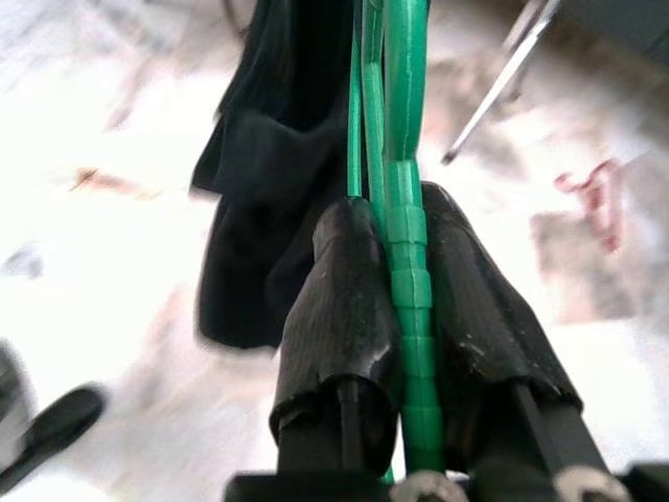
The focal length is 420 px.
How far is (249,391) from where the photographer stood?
73.0 centimetres

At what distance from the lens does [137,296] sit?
787mm

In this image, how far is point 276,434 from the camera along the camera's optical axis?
6.1 centimetres

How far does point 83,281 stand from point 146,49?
0.71 m

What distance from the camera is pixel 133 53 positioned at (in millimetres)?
1137

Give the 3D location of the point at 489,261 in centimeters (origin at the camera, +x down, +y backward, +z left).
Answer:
(0.3, -6.6, -2.4)

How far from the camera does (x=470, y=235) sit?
0.230ft

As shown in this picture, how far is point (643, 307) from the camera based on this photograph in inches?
39.19

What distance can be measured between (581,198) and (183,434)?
114.8 centimetres

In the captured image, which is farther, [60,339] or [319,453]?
[60,339]

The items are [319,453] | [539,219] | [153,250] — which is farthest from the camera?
[539,219]

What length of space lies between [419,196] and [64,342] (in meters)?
0.83

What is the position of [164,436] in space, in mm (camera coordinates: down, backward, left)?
(305, -669, 272)

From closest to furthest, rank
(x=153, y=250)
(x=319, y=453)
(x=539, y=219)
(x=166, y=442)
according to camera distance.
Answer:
(x=319, y=453), (x=166, y=442), (x=153, y=250), (x=539, y=219)

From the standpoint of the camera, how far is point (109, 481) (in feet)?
2.05

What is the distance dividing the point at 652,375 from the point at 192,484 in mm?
931

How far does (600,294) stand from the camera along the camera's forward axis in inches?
39.01

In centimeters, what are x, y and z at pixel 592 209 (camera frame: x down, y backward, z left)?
(-9.8, -116.0, -70.9)

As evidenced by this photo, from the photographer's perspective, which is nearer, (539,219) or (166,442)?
(166,442)

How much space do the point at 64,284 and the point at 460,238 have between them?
0.88 meters

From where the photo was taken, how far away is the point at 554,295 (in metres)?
0.96

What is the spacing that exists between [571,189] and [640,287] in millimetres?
315

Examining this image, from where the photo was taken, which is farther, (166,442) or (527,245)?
(527,245)
